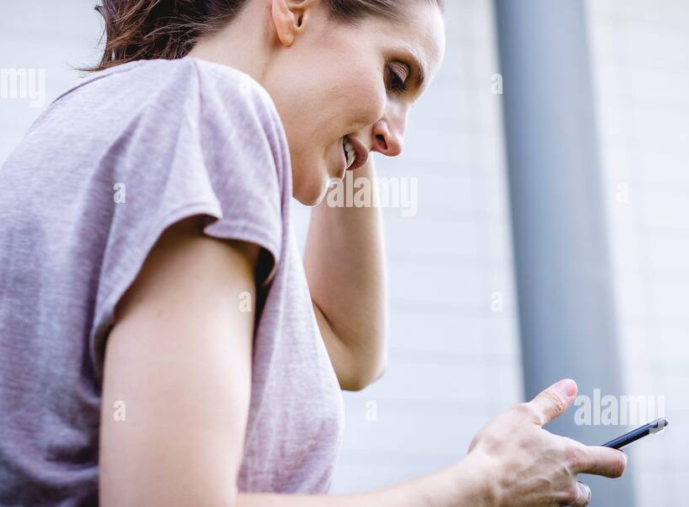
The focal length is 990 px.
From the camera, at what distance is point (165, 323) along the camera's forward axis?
1.71 ft

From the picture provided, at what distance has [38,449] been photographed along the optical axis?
22.6 inches

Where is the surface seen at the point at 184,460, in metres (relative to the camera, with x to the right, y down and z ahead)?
(-0.08, 0.10, 0.50)

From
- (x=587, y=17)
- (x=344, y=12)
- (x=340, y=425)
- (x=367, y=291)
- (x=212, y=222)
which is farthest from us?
(x=587, y=17)

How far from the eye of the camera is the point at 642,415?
10.8 feet

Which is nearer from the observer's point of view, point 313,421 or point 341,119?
point 313,421

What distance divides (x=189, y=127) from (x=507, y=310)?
2895 mm

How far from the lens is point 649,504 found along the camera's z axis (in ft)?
11.2

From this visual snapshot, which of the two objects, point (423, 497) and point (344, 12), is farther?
point (344, 12)

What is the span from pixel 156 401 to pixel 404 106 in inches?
17.5

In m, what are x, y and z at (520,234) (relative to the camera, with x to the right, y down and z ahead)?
(0.48, -0.05, 2.71)

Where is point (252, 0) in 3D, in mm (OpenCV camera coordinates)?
(-74, -204, 800)

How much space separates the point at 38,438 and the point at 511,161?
91.3 inches

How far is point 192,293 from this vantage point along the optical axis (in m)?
0.53

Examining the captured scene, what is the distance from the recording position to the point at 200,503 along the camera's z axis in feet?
1.65

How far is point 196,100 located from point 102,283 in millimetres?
122

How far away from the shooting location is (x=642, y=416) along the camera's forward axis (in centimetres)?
329

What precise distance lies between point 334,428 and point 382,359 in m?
0.37

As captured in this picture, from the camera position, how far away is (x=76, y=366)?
566mm

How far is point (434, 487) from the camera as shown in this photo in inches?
24.2

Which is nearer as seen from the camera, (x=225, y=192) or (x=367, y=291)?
(x=225, y=192)

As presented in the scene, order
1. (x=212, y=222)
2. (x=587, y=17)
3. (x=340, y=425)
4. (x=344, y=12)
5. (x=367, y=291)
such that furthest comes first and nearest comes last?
(x=587, y=17) → (x=367, y=291) → (x=344, y=12) → (x=340, y=425) → (x=212, y=222)

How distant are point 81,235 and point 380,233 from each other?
49cm
